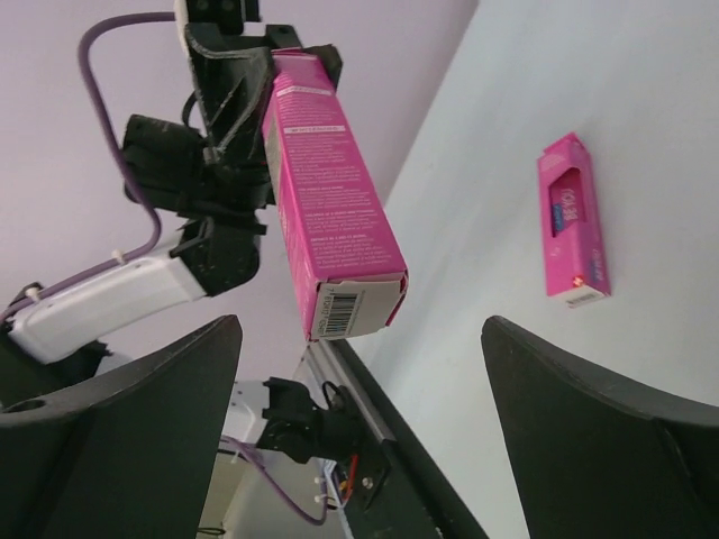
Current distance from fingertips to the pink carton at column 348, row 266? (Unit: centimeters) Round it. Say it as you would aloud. two centimetres
